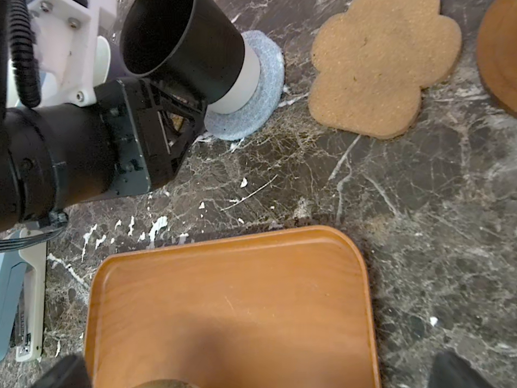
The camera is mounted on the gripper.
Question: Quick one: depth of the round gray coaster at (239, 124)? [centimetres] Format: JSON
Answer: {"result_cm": 35.2}

